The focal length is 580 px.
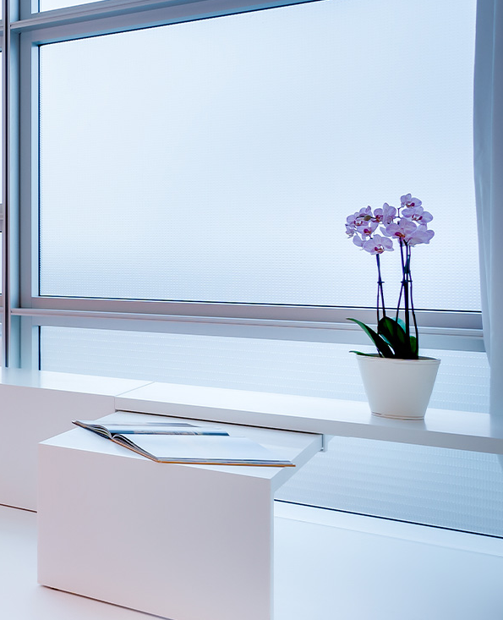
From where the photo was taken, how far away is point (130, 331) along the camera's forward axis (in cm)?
196

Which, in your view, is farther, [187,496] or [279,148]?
[279,148]

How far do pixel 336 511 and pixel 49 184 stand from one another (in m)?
1.47

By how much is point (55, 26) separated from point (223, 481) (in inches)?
68.7

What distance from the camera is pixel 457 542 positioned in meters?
1.51

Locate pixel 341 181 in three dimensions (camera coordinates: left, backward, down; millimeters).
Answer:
(-261, -1689, -374)

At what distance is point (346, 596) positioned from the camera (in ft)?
4.03

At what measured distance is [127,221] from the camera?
6.39 ft

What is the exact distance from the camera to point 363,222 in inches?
54.3

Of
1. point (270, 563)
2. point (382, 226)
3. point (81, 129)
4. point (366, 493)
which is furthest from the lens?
point (81, 129)

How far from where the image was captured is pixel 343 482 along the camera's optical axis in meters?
1.69

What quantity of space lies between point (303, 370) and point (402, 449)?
1.19 ft

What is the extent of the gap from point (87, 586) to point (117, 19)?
1709mm

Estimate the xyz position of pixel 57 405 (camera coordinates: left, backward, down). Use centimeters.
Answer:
(54, -160, 26)

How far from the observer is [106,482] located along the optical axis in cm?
117

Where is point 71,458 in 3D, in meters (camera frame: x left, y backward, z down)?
(0.38, -1.21, 0.31)

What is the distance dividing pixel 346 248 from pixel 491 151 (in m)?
0.47

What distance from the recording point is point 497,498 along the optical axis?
1534 mm

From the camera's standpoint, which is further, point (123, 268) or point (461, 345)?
point (123, 268)

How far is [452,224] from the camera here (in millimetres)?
1559

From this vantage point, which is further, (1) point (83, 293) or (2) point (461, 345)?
(1) point (83, 293)

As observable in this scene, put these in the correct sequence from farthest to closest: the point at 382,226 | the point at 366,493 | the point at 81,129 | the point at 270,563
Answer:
the point at 81,129
the point at 366,493
the point at 382,226
the point at 270,563

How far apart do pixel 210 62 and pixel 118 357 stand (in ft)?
3.31
